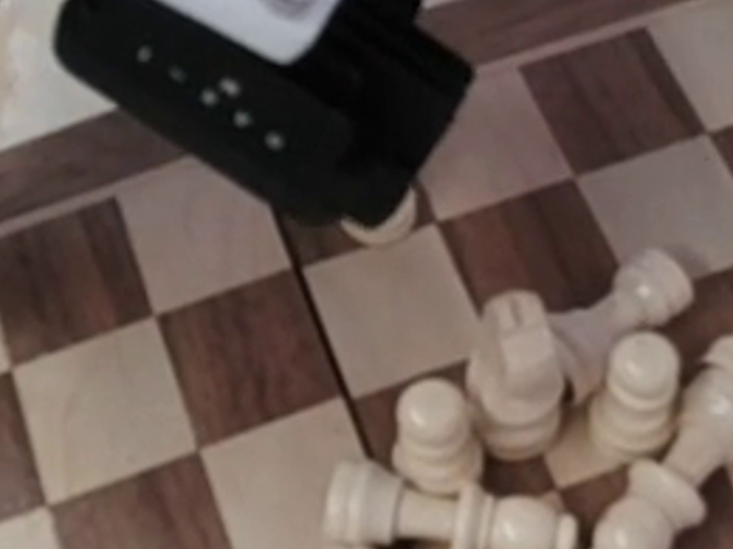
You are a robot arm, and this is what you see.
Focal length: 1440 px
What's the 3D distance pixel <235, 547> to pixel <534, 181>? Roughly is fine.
about 9 centimetres
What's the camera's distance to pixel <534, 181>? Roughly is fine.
about 29 centimetres
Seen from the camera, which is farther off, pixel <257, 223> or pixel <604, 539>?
pixel <257, 223>
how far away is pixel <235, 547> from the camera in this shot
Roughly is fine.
about 25 centimetres
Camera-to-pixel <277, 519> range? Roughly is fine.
about 25 centimetres
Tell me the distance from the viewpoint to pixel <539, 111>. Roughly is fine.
about 30 centimetres
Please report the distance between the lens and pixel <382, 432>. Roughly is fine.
about 26 centimetres
